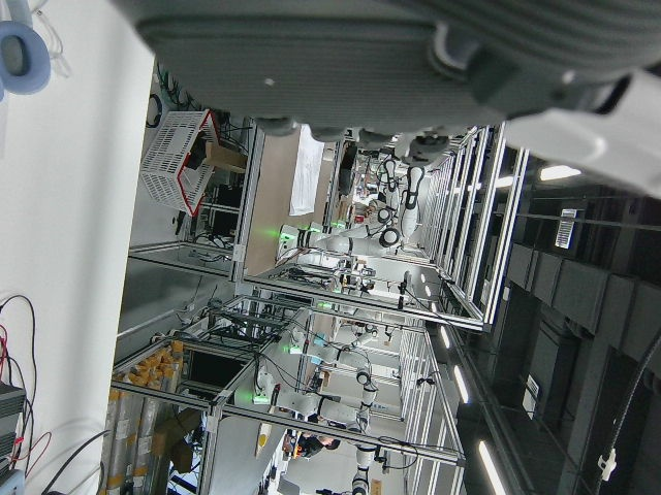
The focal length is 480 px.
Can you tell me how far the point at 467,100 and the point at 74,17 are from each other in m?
0.994

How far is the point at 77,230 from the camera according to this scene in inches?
37.58

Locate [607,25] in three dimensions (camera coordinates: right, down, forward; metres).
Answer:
(0.041, -0.033, 0.071)

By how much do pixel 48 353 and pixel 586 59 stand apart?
1.090 meters

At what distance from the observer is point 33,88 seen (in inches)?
29.53

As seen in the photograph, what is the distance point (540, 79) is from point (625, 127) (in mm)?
28

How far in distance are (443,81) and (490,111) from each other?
1.3cm

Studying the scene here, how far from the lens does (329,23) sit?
86mm

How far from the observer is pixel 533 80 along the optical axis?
0.275 ft

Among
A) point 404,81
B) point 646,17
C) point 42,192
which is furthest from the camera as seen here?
point 42,192

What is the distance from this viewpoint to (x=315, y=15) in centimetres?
8.6

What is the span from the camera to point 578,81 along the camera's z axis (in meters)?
0.082

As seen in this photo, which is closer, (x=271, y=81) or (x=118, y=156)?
(x=271, y=81)

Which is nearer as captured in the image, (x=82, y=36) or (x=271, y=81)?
(x=271, y=81)

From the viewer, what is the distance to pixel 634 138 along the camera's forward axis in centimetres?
10.0

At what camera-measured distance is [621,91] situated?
0.299 feet

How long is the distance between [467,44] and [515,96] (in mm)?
13

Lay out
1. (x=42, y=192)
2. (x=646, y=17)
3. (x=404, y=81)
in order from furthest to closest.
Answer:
(x=42, y=192) > (x=404, y=81) > (x=646, y=17)

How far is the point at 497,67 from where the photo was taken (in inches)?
3.33

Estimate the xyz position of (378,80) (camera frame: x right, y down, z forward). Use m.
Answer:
(0.010, -0.034, 0.098)

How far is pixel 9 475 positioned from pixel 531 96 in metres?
1.112

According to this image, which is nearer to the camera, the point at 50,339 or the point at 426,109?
the point at 426,109

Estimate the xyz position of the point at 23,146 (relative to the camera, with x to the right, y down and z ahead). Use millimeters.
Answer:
(-543, -174, 837)
